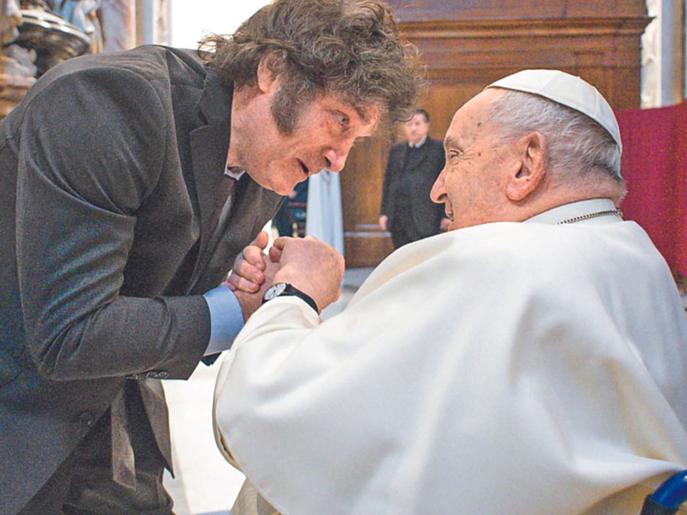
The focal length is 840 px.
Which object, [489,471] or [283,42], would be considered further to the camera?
[283,42]

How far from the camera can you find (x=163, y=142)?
1.47 metres

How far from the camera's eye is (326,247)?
5.40 feet

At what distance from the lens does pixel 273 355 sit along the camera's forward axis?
1.35 meters

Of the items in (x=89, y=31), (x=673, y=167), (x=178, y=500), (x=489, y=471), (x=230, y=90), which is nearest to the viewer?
(x=489, y=471)

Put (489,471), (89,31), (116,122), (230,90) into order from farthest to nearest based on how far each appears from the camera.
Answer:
(89,31)
(230,90)
(116,122)
(489,471)

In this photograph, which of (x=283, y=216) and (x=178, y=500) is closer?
(x=178, y=500)

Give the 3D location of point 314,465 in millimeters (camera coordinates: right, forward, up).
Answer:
(-44, 1254, -312)

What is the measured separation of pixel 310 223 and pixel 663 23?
7355mm

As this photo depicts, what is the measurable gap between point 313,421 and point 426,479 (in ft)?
0.62

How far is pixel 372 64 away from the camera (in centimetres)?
165

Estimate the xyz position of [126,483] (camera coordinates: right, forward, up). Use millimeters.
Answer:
(-456, 1734, -476)

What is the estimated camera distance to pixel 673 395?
4.35ft

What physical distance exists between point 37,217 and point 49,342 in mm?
207

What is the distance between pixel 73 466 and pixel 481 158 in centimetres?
102

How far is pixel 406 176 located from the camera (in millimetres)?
7445

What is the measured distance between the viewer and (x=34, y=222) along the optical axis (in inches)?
52.5

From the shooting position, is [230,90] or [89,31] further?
[89,31]

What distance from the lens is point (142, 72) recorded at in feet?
4.88

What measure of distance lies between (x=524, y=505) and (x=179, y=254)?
790 mm

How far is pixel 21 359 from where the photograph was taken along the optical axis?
59.1 inches

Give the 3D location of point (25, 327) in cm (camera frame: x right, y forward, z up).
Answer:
(-54, 139, -12)

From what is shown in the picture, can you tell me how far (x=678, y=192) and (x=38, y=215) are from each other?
8.31 meters
